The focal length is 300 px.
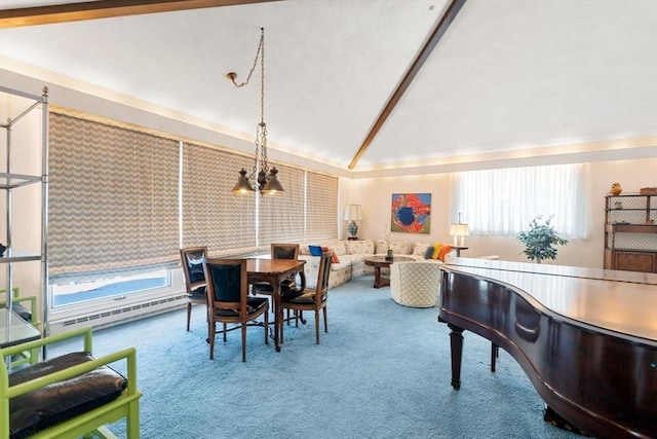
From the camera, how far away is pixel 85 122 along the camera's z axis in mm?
3439

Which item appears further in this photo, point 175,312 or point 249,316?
point 175,312

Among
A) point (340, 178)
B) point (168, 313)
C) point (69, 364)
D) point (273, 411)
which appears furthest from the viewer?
point (340, 178)

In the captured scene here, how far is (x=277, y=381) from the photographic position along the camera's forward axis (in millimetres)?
2543

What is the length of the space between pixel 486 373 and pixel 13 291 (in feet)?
13.9

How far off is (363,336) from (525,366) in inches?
84.7

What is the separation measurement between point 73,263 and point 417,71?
5154 mm

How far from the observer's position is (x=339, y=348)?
321 centimetres

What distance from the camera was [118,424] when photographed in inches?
80.4

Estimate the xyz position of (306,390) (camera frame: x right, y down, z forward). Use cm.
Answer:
(-18, 138, 243)

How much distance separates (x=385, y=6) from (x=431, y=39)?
1.08m

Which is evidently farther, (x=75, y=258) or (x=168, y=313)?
(x=168, y=313)

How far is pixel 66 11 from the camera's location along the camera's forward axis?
8.09 ft

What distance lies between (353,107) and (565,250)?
494 centimetres

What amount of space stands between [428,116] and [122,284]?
24.2ft

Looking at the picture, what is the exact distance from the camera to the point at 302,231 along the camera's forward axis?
7.03 metres

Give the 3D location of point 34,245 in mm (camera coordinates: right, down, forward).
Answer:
(-3091, 270, 3158)

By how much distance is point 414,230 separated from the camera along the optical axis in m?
7.66

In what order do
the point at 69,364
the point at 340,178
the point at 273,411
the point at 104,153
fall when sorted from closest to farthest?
1. the point at 69,364
2. the point at 273,411
3. the point at 104,153
4. the point at 340,178

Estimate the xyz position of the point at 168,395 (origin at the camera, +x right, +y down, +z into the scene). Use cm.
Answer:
(-124, 137, 234)

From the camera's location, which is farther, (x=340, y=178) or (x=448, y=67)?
(x=340, y=178)

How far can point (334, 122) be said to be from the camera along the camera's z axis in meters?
5.81

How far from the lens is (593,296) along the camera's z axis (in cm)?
175
